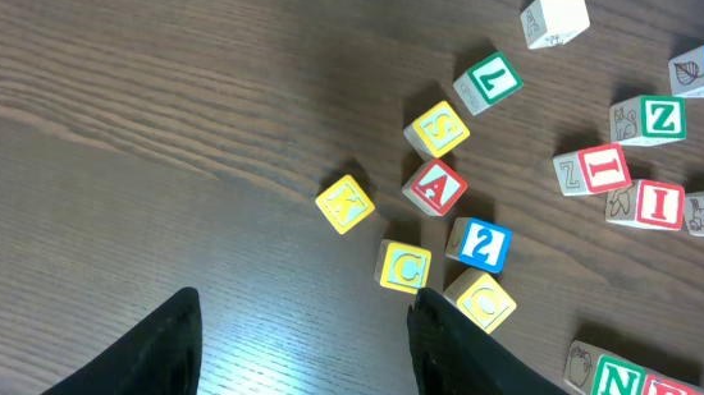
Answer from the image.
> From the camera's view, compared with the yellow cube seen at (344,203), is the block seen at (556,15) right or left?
right
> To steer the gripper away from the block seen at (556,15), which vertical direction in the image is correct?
down
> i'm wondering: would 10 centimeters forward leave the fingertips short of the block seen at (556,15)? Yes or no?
Yes.
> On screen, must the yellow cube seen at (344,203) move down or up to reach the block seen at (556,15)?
up
